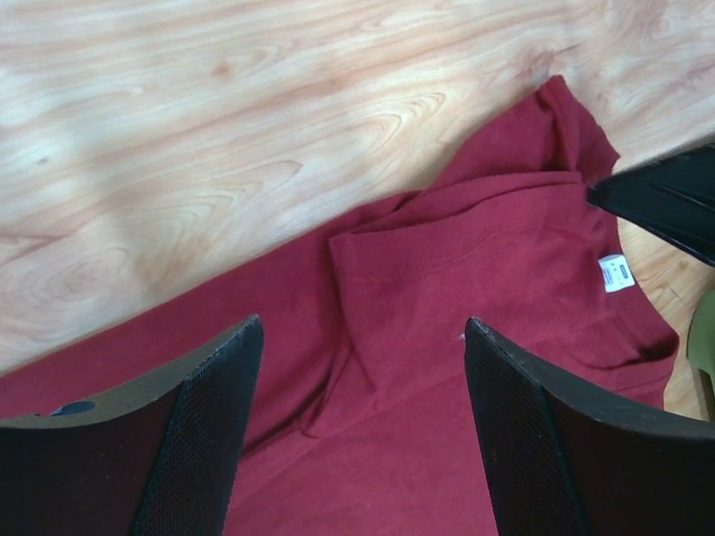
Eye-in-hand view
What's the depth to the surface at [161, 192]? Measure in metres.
I'd estimate 0.191 m.
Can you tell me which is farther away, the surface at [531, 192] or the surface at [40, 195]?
That would be the surface at [531, 192].
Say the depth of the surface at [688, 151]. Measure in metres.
The camera is 0.208 m from the surface at [688, 151].
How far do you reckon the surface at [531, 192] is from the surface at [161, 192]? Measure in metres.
roughly 0.192 m
